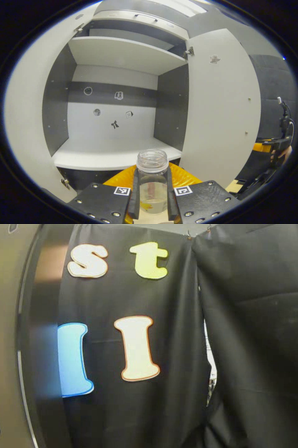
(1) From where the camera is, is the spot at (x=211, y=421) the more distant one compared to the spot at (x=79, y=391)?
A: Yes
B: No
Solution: A: Yes
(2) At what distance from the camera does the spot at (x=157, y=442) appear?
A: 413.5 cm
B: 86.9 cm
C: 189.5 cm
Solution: B: 86.9 cm
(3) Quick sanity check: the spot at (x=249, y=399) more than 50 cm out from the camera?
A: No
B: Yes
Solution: B: Yes
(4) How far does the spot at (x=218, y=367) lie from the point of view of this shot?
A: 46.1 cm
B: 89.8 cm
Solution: B: 89.8 cm
